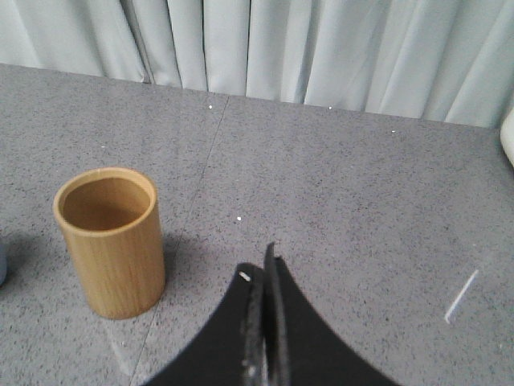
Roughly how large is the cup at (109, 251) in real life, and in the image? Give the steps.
Physical size ≈ 14.7 cm
Endpoints: (101, 168), (117, 318)
Size in pixels = √((117 − 101)² + (318 − 168)²) = 151 px
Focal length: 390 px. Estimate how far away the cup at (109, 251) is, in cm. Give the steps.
Depth = focal length × physical size / size in pixels = 390 × 14.7 / 151 = 38.0 cm
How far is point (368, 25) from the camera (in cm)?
63.1
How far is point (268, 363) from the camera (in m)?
0.10
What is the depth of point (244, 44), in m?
0.67
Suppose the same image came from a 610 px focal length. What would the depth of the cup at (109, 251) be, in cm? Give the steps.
Depth = focal length × physical size / size in pixels = 610 × 14.7 / 151 = 59.4 cm
